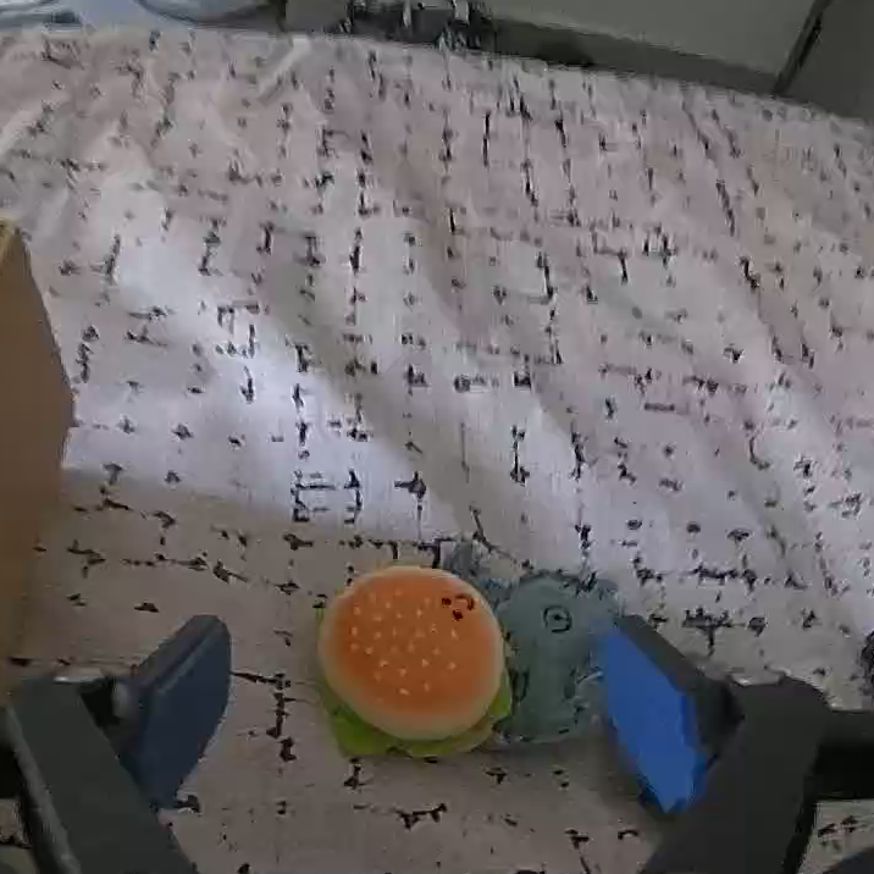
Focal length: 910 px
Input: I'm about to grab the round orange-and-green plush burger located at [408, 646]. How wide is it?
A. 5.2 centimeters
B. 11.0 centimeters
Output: A.
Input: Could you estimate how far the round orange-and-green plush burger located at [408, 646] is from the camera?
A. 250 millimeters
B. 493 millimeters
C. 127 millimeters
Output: A.
